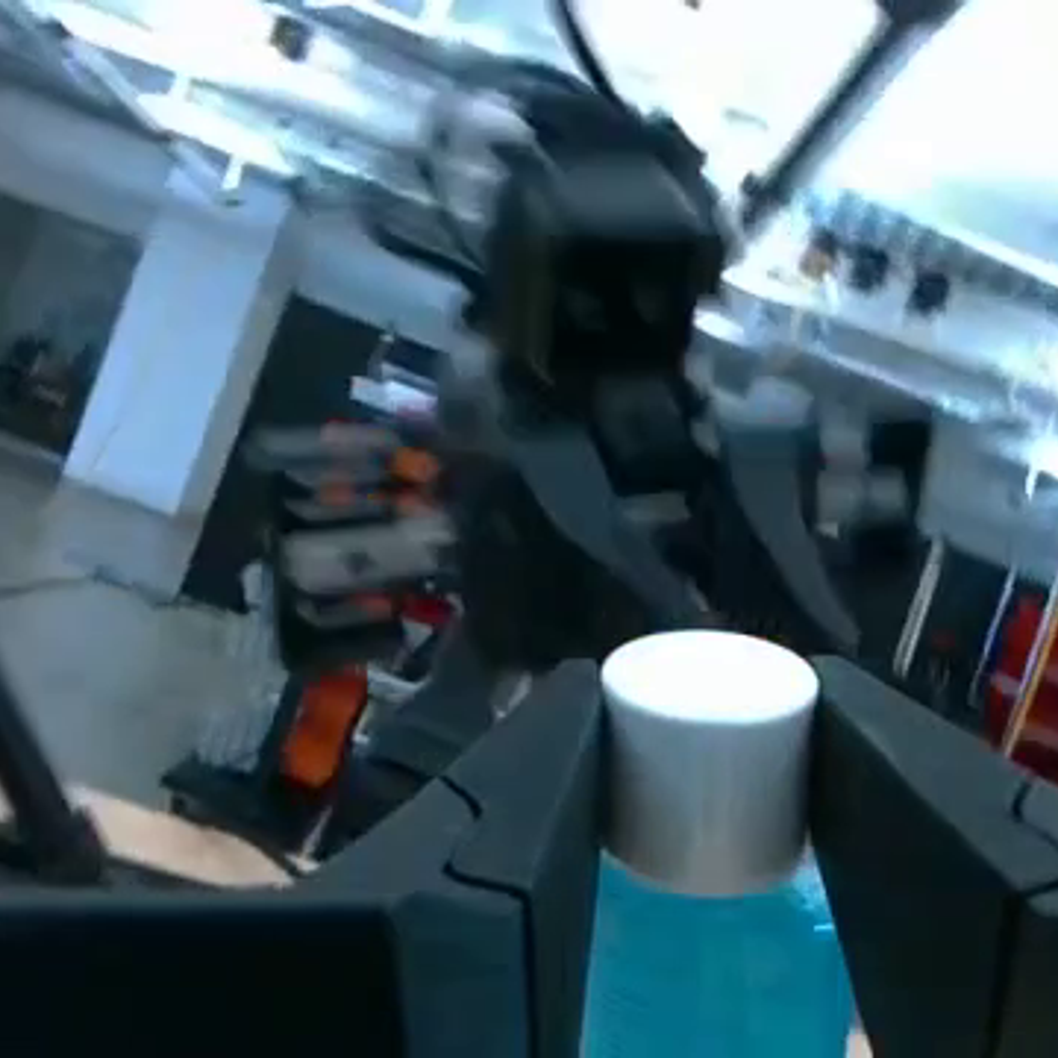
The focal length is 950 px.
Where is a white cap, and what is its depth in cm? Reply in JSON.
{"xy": [709, 692], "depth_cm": 9.5}
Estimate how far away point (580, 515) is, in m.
0.211
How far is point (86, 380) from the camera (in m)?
4.608
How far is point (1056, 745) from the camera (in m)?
4.369
